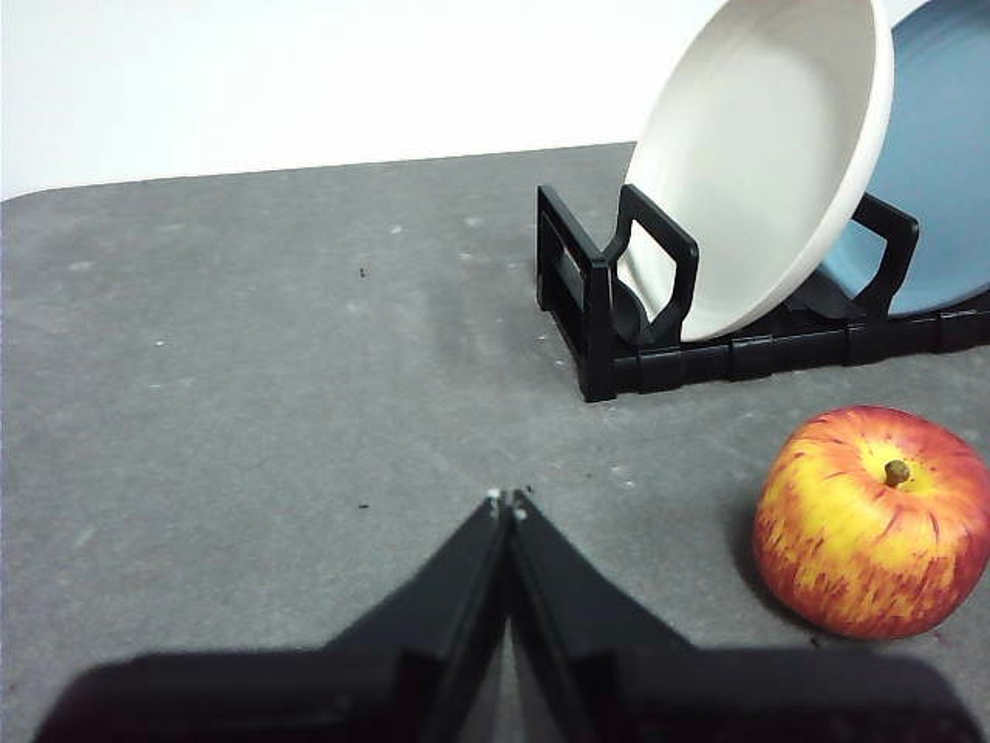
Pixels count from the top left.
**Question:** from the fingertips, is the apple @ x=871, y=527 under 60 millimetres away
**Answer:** Nope

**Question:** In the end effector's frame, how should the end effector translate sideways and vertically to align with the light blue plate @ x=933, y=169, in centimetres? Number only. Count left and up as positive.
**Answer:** [-24.9, 3.9]

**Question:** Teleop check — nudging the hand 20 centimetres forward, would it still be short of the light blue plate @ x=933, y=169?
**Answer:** Yep

